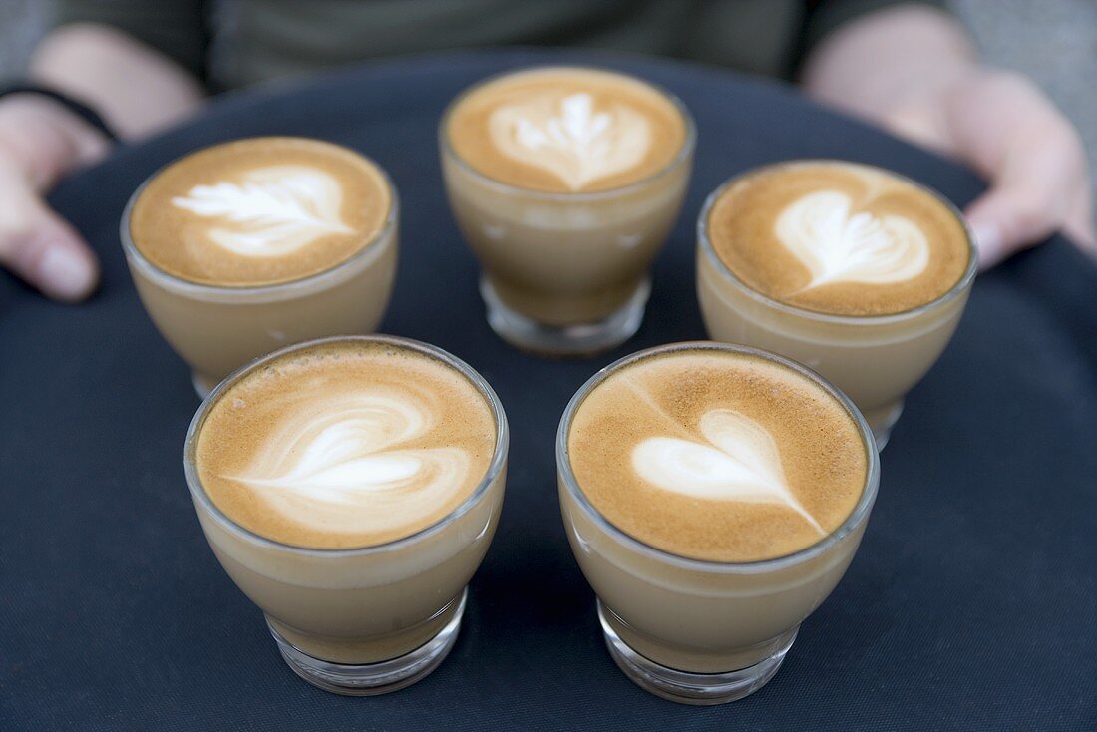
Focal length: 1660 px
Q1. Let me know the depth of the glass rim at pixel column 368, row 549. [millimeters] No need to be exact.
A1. Close to 398 millimetres.

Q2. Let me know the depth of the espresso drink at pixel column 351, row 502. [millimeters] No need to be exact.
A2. Close to 420 millimetres.

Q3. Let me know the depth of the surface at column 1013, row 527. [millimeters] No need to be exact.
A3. Close to 491 millimetres.

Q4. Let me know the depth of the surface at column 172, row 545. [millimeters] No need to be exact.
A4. Close to 482 millimetres.

